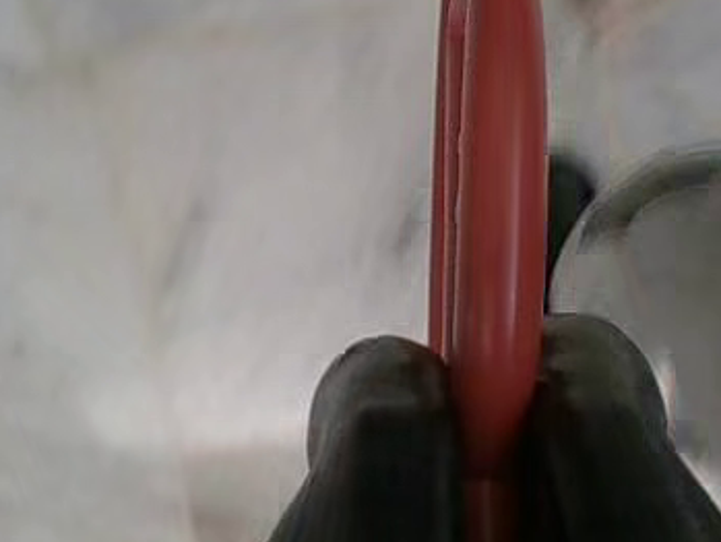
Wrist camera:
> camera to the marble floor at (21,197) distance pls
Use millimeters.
657
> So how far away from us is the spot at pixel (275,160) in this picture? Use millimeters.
623
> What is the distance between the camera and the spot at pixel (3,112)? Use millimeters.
651
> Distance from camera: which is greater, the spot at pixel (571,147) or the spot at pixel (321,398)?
spot at pixel (571,147)
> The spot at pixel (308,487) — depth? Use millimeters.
70
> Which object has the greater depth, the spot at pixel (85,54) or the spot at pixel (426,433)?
spot at pixel (85,54)
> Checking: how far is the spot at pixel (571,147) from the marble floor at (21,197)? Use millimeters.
410
